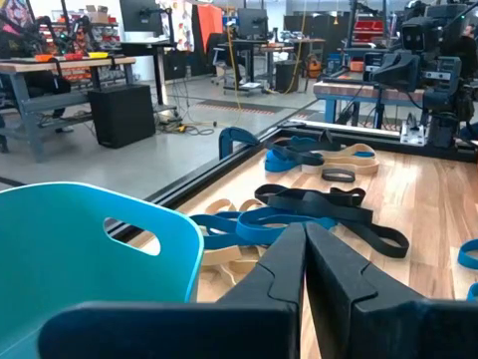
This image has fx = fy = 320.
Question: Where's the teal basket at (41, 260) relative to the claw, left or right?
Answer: left

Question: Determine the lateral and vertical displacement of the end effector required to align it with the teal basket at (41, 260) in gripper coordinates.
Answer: left by 8.1 inches and down by 3.8 inches

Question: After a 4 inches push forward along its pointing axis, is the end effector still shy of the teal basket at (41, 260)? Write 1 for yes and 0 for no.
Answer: 1

